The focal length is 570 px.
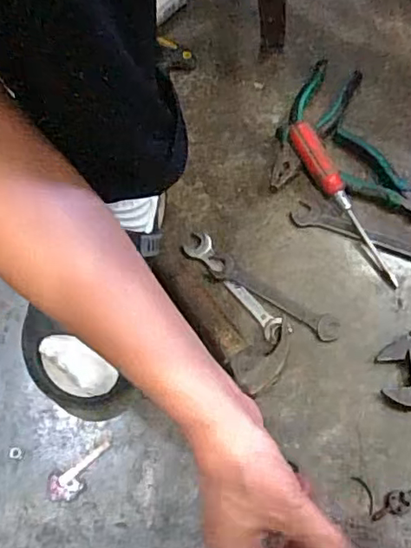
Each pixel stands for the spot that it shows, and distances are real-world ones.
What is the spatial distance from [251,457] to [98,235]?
168 millimetres

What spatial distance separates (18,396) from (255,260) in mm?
273

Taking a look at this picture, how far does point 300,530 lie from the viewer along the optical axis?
34.4 centimetres

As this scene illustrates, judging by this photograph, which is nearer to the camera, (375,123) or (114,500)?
(114,500)

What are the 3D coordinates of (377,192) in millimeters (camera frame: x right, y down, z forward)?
(184, -87, 615)

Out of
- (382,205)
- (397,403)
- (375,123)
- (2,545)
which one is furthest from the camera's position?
(375,123)

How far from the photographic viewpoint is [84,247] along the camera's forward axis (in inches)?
13.26

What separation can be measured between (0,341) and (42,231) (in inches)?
11.41

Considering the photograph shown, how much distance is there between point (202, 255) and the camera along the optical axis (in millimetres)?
601

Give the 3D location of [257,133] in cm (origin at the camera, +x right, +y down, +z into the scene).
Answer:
(6.0, -16.4, 67.0)

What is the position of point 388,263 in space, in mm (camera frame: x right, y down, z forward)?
(189, -11, 588)

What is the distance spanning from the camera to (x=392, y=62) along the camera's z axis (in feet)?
2.364

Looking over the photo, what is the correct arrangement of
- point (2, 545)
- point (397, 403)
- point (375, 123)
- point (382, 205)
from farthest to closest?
point (375, 123) → point (382, 205) → point (397, 403) → point (2, 545)

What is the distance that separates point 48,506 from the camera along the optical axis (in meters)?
0.499

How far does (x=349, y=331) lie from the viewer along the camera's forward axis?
56.6 cm

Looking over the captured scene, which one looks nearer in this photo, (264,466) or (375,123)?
(264,466)

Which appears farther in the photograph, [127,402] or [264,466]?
[127,402]

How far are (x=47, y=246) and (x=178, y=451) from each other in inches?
10.72

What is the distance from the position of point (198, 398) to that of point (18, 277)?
13.0cm

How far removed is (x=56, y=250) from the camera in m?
0.326

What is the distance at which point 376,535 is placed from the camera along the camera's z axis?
482mm

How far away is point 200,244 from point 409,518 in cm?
32.4

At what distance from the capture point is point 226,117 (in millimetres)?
691
